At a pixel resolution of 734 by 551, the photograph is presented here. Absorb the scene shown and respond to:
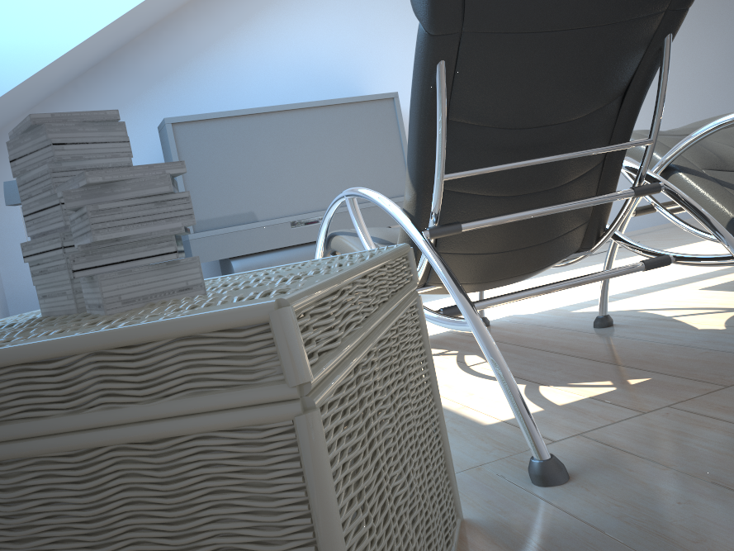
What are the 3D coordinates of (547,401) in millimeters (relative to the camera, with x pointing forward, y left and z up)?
(1950, -482, -337)

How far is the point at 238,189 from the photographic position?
4.86 meters

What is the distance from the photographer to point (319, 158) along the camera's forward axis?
509 cm

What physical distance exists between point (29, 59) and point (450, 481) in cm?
401

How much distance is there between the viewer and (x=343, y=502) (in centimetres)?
67

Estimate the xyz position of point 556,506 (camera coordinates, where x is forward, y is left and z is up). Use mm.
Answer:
(1303, -338, -412)

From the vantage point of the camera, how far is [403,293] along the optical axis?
3.70 ft

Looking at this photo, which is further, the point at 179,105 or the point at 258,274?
the point at 179,105

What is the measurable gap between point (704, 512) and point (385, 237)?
1476 mm

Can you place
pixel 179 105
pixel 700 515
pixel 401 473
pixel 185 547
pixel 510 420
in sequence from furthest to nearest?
pixel 179 105, pixel 510 420, pixel 700 515, pixel 401 473, pixel 185 547

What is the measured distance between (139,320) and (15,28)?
4281 mm

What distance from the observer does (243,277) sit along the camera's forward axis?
1.17 m

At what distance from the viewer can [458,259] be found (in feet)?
6.74

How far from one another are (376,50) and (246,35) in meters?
1.02

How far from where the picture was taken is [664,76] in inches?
73.5

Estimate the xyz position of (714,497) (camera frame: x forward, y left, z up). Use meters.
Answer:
(1.22, -0.58, -0.37)

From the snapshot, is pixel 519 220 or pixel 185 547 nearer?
pixel 185 547

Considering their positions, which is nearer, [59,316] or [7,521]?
[7,521]

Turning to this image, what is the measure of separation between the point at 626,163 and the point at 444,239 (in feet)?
2.04

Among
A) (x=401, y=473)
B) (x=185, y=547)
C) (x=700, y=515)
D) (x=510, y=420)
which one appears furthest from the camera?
(x=510, y=420)

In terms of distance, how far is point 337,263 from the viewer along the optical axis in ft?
3.36

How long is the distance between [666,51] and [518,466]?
1.11 meters

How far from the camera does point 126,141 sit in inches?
45.1
